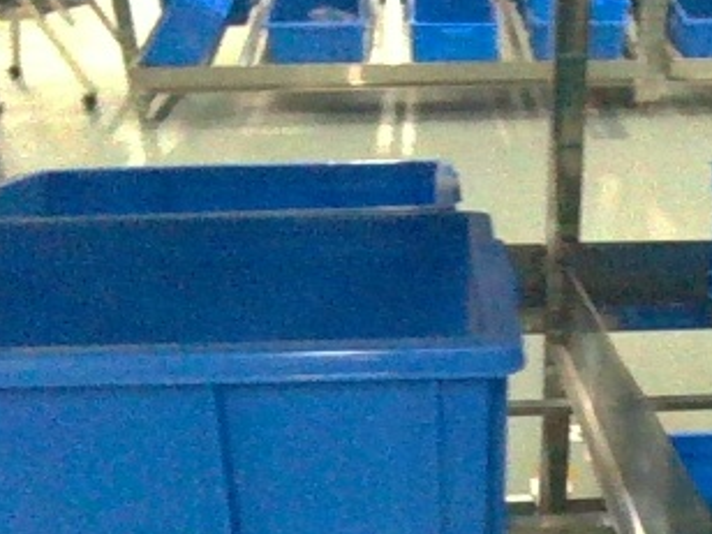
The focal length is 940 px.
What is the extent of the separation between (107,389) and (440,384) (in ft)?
0.475

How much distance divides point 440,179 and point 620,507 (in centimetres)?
42.7

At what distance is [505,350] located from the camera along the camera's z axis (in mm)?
399

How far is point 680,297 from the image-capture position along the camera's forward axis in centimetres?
106.9

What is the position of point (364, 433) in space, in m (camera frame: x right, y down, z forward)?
(0.004, 0.075, 0.424)

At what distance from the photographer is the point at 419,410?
41.6 cm

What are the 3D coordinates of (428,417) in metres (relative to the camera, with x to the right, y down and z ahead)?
(0.032, 0.067, 0.417)

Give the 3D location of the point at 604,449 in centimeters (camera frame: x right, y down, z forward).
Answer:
(20.0, 14.8, 73.4)

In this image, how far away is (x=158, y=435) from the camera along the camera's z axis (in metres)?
0.437

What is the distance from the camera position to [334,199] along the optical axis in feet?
3.488

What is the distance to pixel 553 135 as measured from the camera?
39.73 inches

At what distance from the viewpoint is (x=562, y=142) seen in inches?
39.47

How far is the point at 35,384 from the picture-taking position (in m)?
0.421

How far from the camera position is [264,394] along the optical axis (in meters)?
0.426
